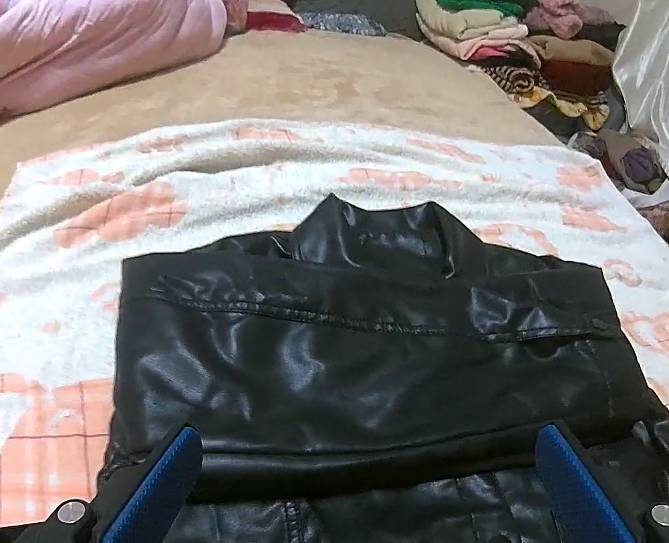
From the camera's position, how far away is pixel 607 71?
1363 millimetres

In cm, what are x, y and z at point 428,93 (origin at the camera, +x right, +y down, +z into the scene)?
(21.5, -43.0, 90.5)

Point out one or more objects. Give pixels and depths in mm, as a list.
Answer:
- jacket (367, 371): 258 mm
- collar (377, 230): 404 mm
- bed (299, 76): 857 mm
- patterned blanket (32, 304): 287 mm

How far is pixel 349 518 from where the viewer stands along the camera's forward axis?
199 millimetres

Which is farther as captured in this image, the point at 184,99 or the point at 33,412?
the point at 184,99

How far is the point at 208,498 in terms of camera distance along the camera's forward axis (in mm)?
197

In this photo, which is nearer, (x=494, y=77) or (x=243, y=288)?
(x=243, y=288)

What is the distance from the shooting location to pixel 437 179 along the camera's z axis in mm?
513

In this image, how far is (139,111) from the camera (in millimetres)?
620

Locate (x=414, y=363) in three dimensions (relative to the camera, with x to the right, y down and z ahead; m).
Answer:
(0.053, 0.062, 0.270)

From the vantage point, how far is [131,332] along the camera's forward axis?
0.811 feet

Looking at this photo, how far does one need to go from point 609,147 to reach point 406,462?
1.631m

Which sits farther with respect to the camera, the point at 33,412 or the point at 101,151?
the point at 101,151

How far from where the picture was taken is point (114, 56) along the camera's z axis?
2.257 feet

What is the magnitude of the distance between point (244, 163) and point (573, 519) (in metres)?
0.472

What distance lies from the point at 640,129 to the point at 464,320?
1.658m

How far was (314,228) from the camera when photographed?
370 mm

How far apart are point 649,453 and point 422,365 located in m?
0.224
